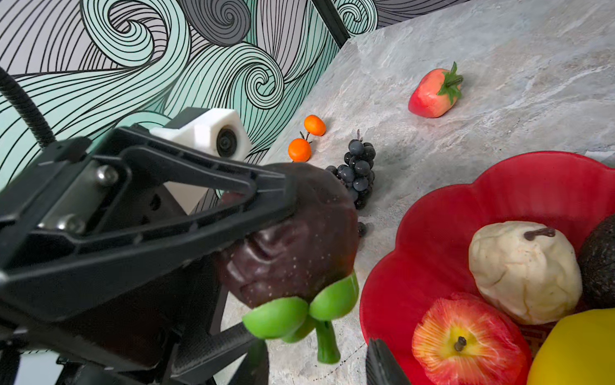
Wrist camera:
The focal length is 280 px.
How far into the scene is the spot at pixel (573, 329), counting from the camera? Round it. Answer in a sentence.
It's about 15 cm away.
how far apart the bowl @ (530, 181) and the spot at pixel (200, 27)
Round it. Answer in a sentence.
It comes to 63 cm.
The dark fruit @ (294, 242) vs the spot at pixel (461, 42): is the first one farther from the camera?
No
